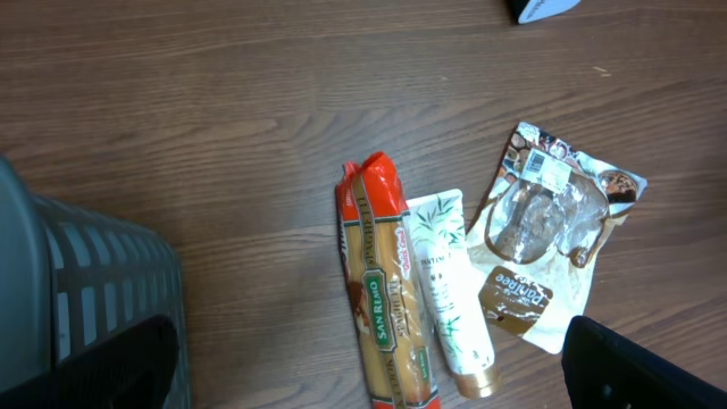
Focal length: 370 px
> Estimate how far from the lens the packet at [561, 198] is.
422 millimetres
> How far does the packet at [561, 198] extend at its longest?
231 millimetres
